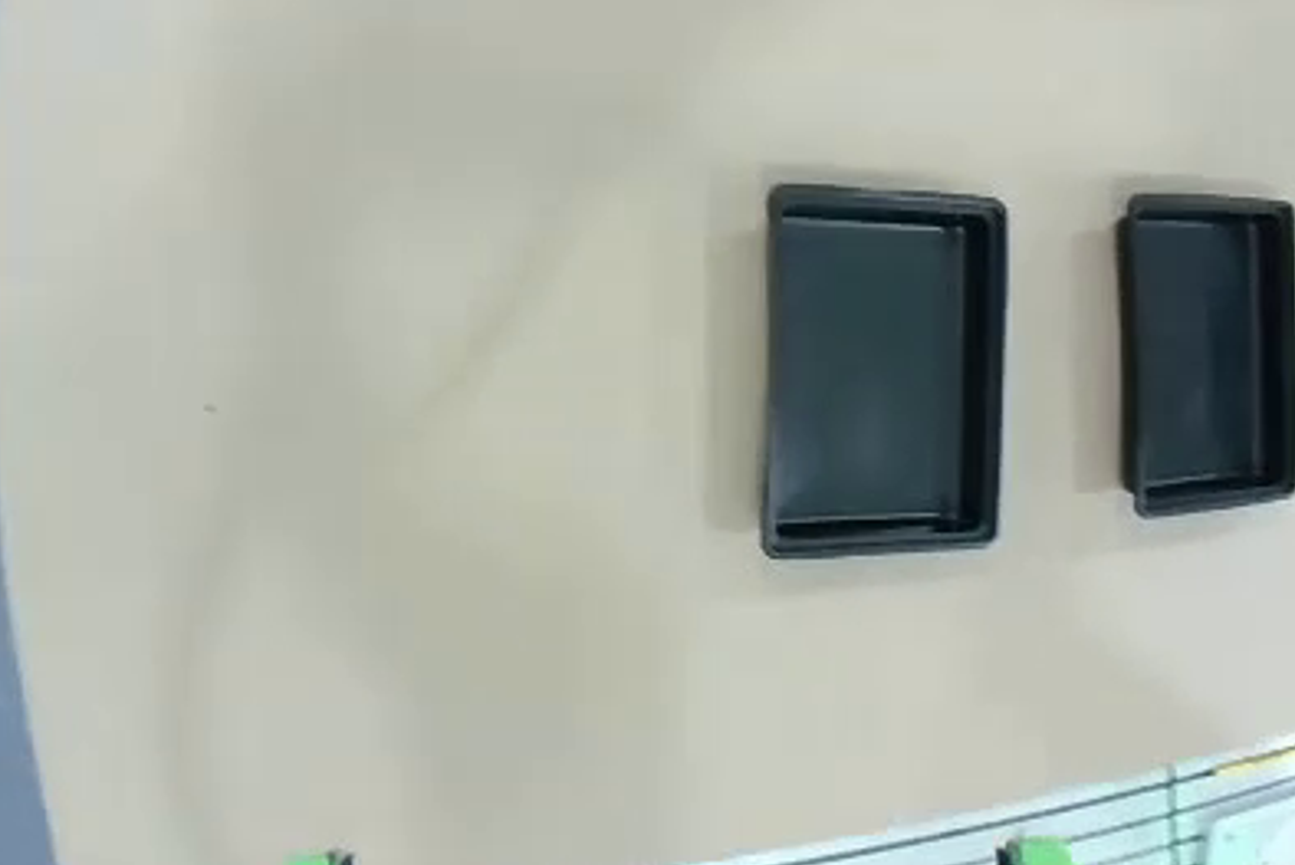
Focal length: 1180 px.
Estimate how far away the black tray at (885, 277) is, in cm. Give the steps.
True span: about 18.8 cm
Edges: (880, 549), (888, 194)
Span in pixels = sqrt((888 - 880)^2 + (549 - 194)^2) = 355 px
Depth = focal length * true span / span in pixels = 1180 * 18.8 / 355 = 62.5 cm
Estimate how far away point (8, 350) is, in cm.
50.8
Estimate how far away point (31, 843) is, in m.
1.366
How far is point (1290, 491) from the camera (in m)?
0.694
